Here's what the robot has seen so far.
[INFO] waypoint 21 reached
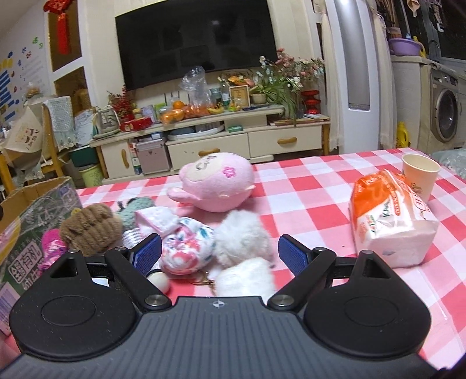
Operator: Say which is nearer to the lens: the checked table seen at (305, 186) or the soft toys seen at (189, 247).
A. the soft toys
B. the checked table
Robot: A.
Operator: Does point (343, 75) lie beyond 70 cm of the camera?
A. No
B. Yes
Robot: B.
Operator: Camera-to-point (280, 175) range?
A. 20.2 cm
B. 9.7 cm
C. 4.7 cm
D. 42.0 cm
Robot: D.
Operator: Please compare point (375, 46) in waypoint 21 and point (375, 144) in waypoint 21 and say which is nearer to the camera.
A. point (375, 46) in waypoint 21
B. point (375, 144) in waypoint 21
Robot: A.
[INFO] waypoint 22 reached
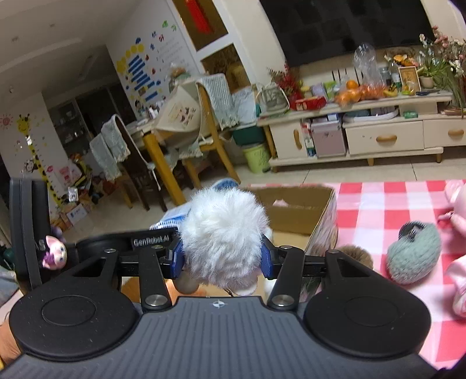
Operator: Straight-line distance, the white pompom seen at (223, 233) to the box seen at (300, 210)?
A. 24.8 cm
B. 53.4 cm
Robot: A.
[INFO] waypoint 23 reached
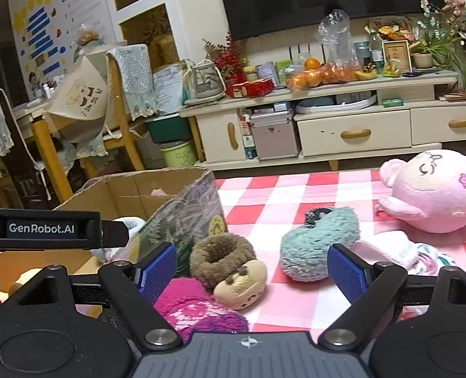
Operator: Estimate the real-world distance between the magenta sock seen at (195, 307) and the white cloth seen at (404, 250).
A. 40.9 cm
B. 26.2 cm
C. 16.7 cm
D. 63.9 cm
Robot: C.
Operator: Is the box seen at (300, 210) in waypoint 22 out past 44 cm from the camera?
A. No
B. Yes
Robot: A.
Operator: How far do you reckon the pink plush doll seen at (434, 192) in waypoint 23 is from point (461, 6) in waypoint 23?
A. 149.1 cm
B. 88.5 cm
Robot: A.
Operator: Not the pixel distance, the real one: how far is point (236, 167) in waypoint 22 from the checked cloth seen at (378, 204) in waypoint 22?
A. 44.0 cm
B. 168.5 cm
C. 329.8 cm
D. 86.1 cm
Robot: B.
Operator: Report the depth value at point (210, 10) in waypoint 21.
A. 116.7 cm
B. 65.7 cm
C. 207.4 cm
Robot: A.
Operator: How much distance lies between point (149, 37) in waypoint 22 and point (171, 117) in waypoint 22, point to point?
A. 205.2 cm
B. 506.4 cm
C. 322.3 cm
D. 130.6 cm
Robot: D.
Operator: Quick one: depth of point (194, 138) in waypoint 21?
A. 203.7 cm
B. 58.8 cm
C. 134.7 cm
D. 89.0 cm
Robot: C.
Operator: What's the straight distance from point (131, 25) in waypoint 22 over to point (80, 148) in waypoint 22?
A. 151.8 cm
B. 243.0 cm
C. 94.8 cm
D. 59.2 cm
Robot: B.
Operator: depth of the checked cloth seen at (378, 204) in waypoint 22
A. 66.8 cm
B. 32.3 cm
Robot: B.
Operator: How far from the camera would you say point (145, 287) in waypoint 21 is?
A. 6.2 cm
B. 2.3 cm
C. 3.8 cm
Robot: A.
